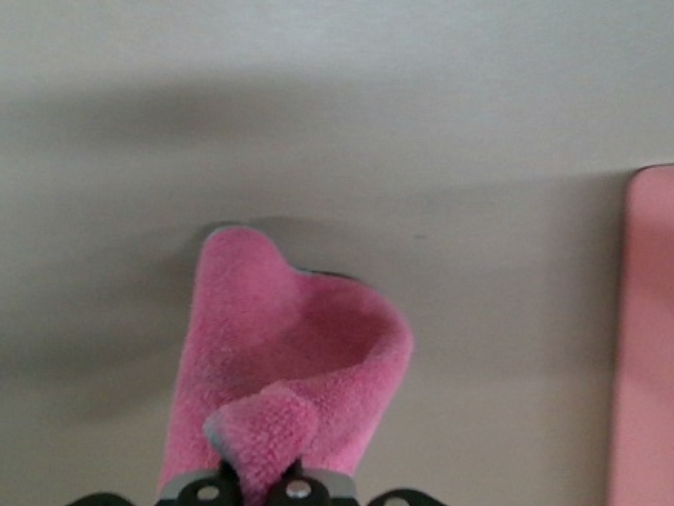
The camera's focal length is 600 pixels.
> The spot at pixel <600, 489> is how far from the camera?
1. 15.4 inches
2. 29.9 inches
1. 15.4 inches
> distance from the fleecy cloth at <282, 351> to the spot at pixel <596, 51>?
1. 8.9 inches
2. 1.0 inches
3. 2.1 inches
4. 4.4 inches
1. 8.9 inches
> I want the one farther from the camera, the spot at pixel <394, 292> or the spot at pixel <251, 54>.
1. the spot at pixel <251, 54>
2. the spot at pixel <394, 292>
2. the spot at pixel <394, 292>
